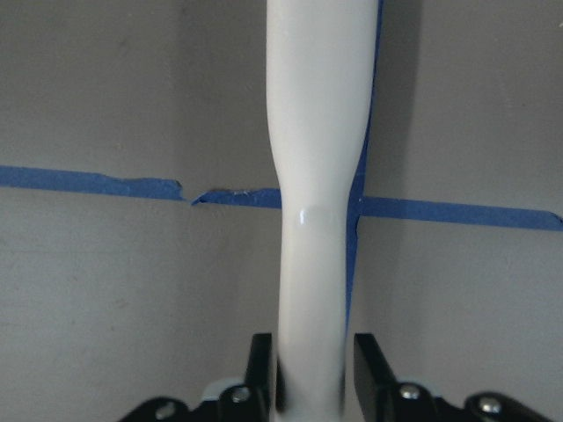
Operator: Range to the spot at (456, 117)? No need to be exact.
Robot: 197mm
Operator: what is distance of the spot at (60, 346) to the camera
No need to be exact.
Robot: 206mm
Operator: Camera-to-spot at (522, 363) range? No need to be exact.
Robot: 217mm
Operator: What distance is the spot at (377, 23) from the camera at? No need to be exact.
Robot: 189mm
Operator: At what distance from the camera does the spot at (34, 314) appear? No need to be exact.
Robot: 203mm
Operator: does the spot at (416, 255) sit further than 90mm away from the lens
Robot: Yes
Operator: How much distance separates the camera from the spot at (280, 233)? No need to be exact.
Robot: 202mm
